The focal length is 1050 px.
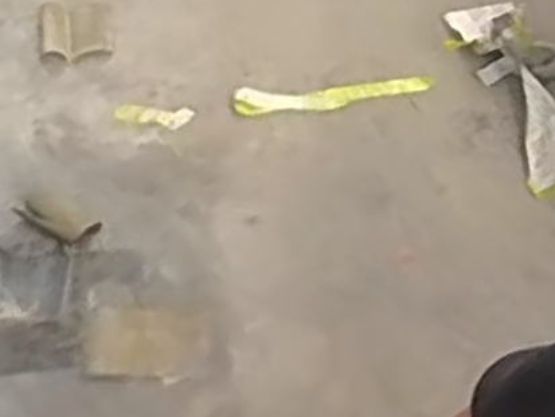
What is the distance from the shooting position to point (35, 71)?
3.893 ft

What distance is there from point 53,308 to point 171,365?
129mm

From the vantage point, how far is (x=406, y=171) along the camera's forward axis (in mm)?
1056

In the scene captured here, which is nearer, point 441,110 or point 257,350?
point 257,350

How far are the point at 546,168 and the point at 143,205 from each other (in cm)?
41.1

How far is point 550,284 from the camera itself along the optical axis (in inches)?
38.38

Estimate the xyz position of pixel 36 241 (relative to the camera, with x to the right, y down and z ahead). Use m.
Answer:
(-0.238, 0.032, 1.066)

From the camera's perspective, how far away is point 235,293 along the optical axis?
1033 mm

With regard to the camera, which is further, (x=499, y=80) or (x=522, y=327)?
(x=499, y=80)

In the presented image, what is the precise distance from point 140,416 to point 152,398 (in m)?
0.02

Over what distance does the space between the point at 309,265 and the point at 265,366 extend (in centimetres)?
10.6

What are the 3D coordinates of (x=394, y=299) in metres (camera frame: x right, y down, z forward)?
(0.111, 0.086, 0.988)

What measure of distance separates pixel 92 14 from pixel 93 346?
388mm

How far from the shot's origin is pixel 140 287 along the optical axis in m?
1.05

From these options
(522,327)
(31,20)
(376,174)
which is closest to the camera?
(522,327)

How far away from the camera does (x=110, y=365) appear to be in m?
1.01

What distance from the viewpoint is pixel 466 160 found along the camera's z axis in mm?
1070

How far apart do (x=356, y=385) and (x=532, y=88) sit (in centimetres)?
35.8

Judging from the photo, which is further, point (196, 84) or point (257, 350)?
point (196, 84)

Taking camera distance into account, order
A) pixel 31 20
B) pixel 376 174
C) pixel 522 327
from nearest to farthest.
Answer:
pixel 522 327, pixel 376 174, pixel 31 20

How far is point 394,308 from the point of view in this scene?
0.98 m

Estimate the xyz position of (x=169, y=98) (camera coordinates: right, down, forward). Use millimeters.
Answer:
(-116, -119, 1148)

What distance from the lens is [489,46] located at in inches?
42.27
